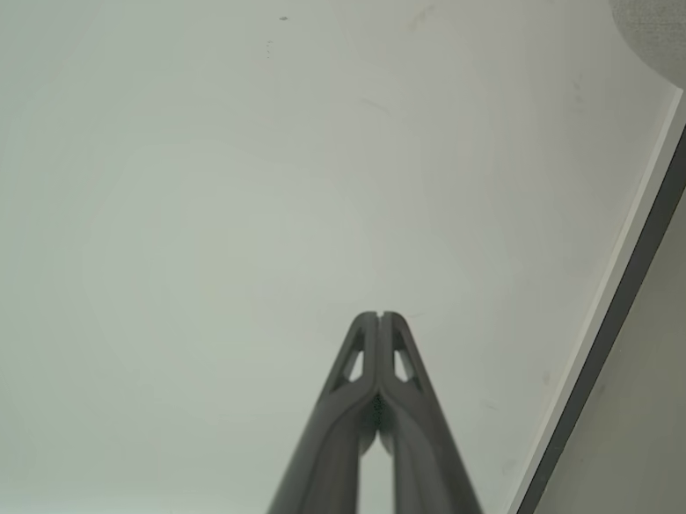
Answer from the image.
How far would I have to move to get from pixel (424, 308) to pixel (635, 305) in a straight line (cm)?
Answer: 36.7 centimetres
How far would I have to move to get from pixel (85, 143) to pixel (227, 177) in a straight line (cm)?
Answer: 18.4 centimetres
How far would I have to move to get from pixel (118, 179) to pixel (326, 300) in a straight line (cm)?
Answer: 34.0 centimetres
From this vantage point, how far off is pixel (424, 308) (cm)?
Answer: 71.1 centimetres
Does the gap between the lens and pixel (326, 300) exceed 200 centimetres?
Answer: no
Estimate the camera's range to pixel (85, 143). (in cm)
Answer: 61.0 centimetres
What's the range from the camera to pixel (138, 46) (cm)?
Answer: 55.7 centimetres
Camera-to-pixel (227, 177) range (cm)?
Answer: 62.6 centimetres
